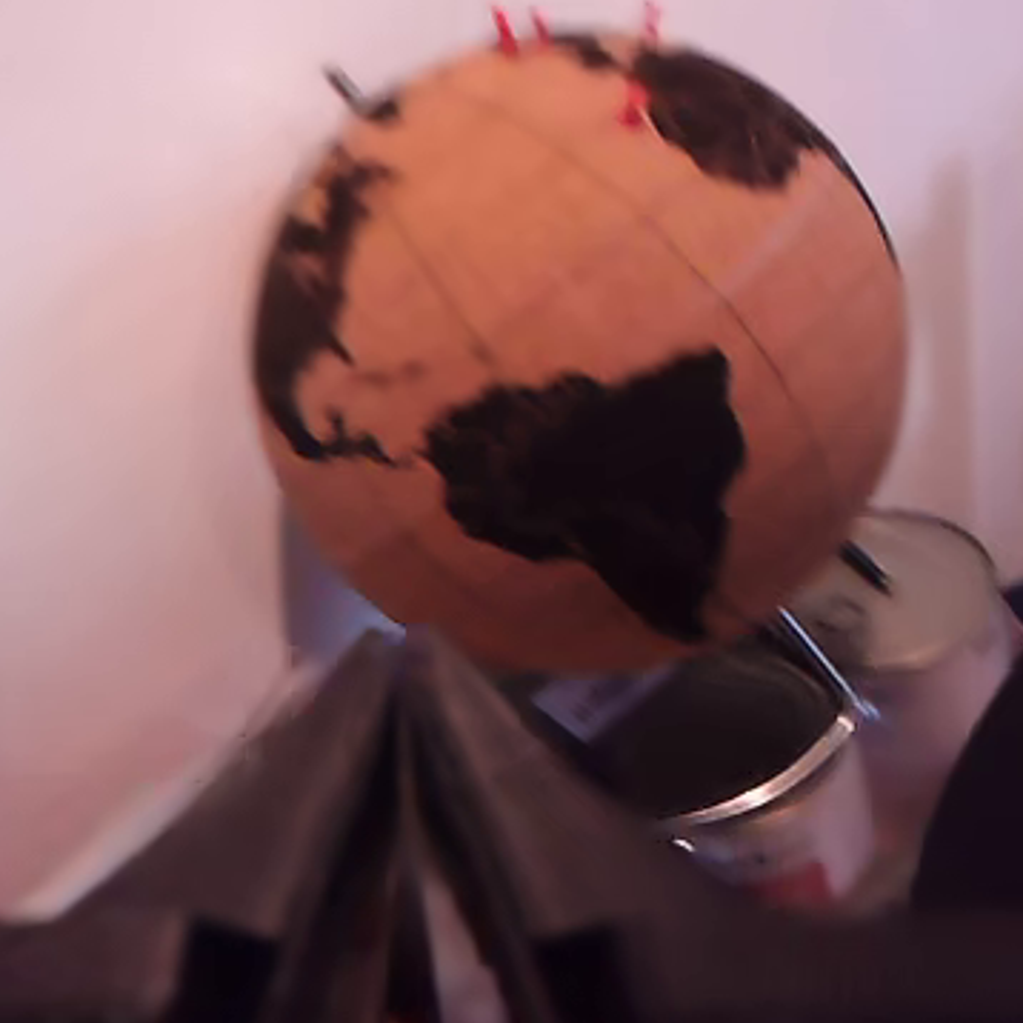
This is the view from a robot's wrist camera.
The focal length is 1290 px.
1. How far does the cork globe lie from the point of view of this shot?
394 mm
2. is the cork globe thinner than 380 mm across
Return a boolean.
True
